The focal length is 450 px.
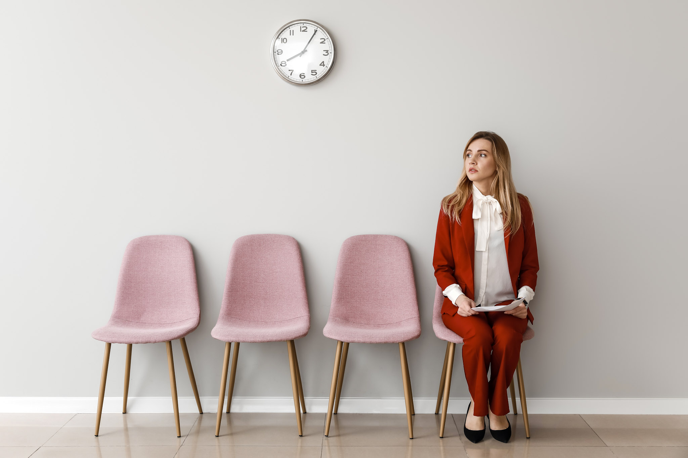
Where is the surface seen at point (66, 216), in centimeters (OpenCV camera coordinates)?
(-147, -6, 238)

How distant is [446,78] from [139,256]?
184 cm

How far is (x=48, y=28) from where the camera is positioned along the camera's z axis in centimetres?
231

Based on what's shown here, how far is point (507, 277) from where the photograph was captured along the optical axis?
6.93 feet

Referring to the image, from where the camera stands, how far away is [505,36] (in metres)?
2.26

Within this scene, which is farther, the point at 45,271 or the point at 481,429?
the point at 45,271

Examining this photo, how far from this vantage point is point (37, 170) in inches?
93.0

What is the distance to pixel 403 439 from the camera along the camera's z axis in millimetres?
2059

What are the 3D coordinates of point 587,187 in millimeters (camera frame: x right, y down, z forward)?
(1256, -213, 2309)

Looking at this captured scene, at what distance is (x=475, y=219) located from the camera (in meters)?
2.12

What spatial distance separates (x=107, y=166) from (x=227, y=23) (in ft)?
3.19

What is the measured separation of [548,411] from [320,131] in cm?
190

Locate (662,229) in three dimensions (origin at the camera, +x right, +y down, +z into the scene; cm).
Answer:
(164, 0, 231)

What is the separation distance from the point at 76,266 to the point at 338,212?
1.43 m

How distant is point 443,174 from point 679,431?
1.67 metres

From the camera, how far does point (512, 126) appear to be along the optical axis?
2295 mm

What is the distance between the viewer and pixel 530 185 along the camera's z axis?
91.4 inches

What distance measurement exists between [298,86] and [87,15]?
1.15 meters

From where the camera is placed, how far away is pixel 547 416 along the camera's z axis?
2.31 meters
